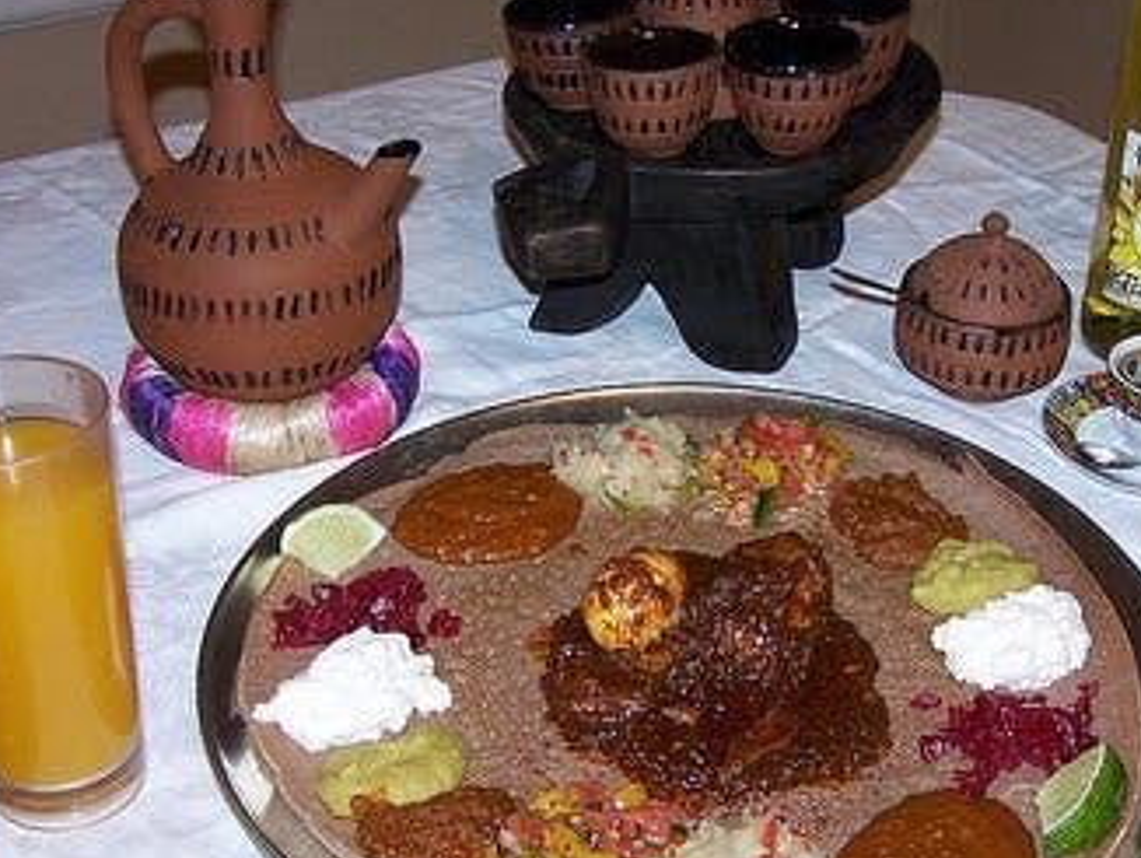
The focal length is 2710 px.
depth reading for the colorful woven basket seen at (x=274, y=421): 125.3 centimetres
line length the orange juice glass seen at (x=36, y=586) to the colorful woven basket seen at (x=274, y=421): 24.6 centimetres
the injera flatbread seen at (x=820, y=810) z distance from camera: 106.1 centimetres
est. distance the injera flatbread seen at (x=820, y=810) to pixel (x=243, y=488): 33.9 centimetres
the orange juice glass seen at (x=36, y=586) distance to camera: 102.2 centimetres
